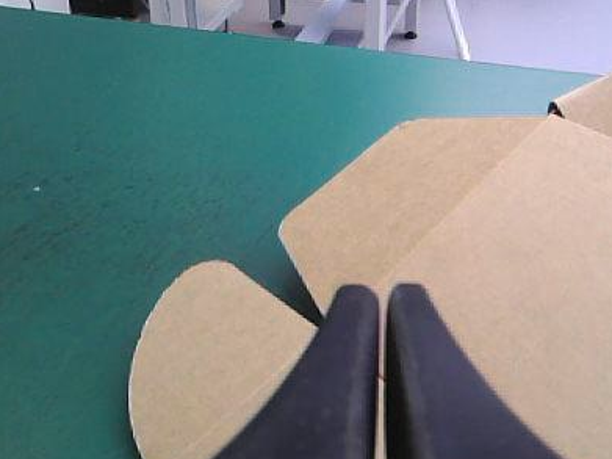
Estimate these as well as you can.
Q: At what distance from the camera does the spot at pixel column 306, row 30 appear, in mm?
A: It's about 2401 mm away.
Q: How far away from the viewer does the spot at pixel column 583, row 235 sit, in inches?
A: Close to 14.6 in.
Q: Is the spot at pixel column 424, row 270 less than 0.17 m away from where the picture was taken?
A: No.
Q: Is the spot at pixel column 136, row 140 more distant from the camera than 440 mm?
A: Yes.
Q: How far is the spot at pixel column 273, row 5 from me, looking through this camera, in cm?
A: 269.9 cm from the camera.
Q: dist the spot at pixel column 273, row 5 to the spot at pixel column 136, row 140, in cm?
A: 220.2 cm
